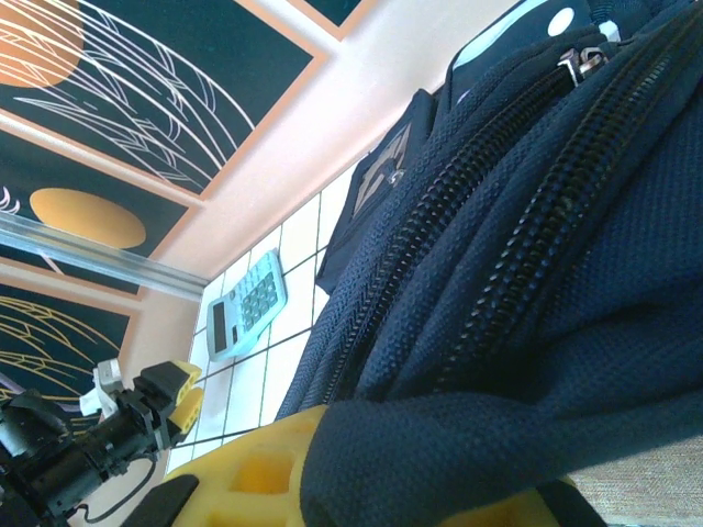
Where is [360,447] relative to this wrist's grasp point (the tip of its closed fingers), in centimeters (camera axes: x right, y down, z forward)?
(-0.1, -1.0, -3.3)

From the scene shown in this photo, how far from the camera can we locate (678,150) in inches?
2.91

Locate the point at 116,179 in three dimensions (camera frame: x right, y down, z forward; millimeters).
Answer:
(-347, -131, 638)

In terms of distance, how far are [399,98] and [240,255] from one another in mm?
405

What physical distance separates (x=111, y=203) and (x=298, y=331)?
402 millimetres

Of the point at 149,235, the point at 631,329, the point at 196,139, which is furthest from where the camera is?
the point at 149,235

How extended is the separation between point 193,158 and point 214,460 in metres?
0.593

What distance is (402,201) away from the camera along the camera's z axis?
86mm

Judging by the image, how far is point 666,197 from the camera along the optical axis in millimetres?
70

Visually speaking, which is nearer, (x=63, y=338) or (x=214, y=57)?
(x=214, y=57)

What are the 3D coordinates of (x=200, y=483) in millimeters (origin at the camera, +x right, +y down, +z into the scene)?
(-21, 31, 61)

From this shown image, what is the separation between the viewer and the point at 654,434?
0.058m

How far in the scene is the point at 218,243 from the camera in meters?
0.774

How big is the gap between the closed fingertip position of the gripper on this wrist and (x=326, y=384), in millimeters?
15

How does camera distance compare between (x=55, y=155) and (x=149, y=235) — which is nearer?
(x=55, y=155)

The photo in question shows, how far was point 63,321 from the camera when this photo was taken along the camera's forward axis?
0.737 meters

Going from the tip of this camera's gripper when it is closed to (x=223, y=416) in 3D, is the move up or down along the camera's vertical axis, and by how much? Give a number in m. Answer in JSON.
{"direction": "down", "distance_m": 0.174}

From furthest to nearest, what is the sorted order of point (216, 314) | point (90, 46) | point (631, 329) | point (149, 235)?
1. point (149, 235)
2. point (216, 314)
3. point (90, 46)
4. point (631, 329)

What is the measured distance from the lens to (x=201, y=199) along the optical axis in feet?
2.211

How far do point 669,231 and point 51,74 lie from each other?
61.0 centimetres

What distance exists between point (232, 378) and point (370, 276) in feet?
1.929

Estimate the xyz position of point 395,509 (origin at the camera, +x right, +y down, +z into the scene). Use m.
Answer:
(0.006, 0.031, 0.055)

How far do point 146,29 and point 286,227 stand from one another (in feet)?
0.988

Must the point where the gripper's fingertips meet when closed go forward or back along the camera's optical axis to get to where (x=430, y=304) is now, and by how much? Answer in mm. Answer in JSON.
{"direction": "back", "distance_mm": 20}

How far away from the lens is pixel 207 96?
1.662 ft

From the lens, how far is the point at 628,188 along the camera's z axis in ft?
0.239

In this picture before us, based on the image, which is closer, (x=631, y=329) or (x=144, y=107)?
(x=631, y=329)
